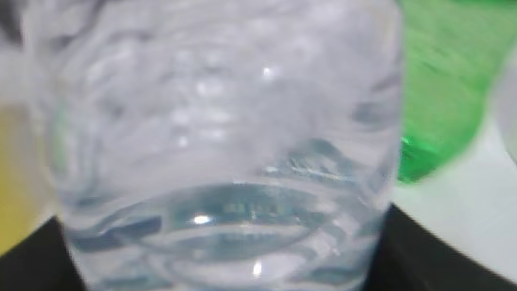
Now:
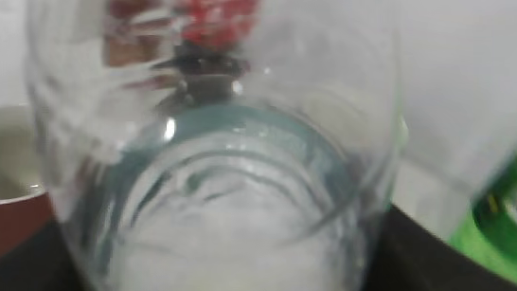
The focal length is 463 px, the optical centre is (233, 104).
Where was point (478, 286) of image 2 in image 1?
on the gripper
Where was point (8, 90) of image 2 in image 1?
out of view
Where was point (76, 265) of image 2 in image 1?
on the gripper
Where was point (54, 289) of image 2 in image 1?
on the gripper
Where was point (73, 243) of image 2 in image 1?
on the gripper
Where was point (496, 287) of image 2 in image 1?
on the gripper
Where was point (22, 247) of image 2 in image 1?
on the gripper
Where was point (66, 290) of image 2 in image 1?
on the gripper
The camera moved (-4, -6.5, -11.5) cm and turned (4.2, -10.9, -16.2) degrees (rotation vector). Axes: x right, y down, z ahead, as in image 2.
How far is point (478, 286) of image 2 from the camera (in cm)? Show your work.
In image 1: it moves with the camera, so can't triangulate
Depth by eye ≈ 6.8 cm
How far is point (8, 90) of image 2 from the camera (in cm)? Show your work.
In image 1: out of view, so can't triangulate
Depth by eye ≈ 39.2 cm
